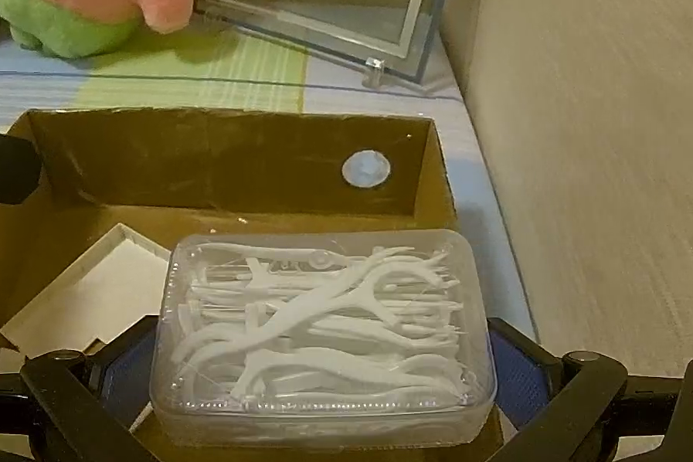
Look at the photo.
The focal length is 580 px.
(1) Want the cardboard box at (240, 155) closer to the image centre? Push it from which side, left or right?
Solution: left
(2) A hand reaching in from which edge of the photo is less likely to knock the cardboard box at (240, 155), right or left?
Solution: right
